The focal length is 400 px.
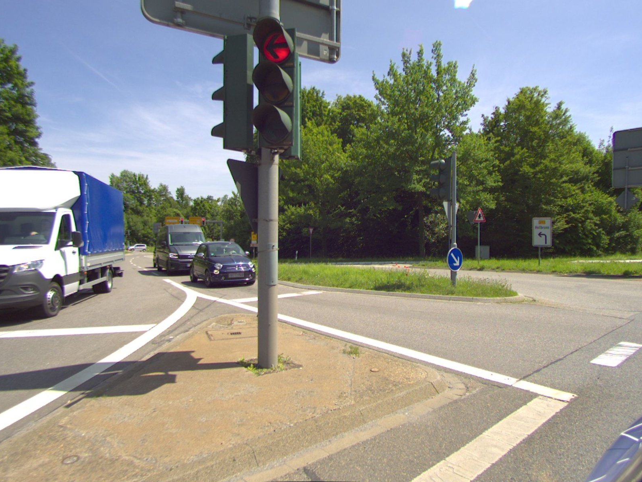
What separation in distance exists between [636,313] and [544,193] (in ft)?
95.3

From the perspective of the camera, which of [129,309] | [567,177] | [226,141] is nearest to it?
[226,141]

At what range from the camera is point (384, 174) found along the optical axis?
3085cm

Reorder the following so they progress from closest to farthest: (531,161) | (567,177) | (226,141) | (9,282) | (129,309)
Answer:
(226,141), (9,282), (129,309), (567,177), (531,161)

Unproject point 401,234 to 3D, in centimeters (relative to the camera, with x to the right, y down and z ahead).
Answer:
(805, -62, 4033)

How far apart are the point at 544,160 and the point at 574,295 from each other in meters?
25.5

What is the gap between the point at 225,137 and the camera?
159 inches

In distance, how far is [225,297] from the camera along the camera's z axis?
10.2 metres

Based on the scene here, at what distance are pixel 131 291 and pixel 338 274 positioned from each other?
6.64 meters

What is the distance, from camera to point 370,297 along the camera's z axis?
995 cm

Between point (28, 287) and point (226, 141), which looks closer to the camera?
point (226, 141)

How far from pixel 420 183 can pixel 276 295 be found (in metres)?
19.0

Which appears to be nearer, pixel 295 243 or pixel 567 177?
pixel 567 177

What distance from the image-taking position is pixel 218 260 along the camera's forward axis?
505 inches

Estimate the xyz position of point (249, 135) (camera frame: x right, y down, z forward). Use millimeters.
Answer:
(-715, -1019, 3971)

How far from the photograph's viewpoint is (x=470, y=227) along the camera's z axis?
3335cm

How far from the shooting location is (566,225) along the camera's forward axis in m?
34.9

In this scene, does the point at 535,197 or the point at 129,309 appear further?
the point at 535,197

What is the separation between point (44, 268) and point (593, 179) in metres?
42.9

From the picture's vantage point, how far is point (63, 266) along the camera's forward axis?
27.7 ft

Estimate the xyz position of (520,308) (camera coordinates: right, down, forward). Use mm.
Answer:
(4034, 1311, 8155)

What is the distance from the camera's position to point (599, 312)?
779 cm

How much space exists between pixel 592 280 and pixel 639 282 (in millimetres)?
1331
